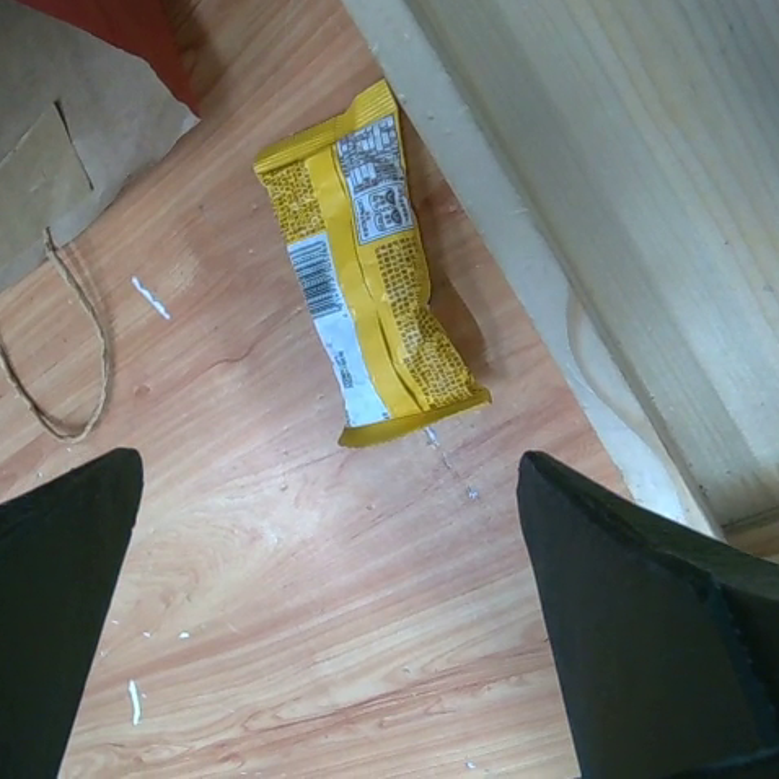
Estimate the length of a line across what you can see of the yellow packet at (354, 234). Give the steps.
Physical size ≈ 12.3 cm
Endpoints: (319, 124), (417, 428)
Apparent size = √((417 − 319)² + (428 − 124)²) = 319 px
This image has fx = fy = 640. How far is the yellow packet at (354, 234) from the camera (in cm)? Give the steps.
Depth = focal length × physical size / apparent size = 640 × 12.3 / 319 = 24.7 cm
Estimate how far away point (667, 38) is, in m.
0.199
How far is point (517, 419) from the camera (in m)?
0.255
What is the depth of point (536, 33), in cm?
21.0
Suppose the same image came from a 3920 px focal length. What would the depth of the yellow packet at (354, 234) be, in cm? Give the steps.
Depth = focal length × physical size / apparent size = 3920 × 12.3 / 319 = 151.1 cm
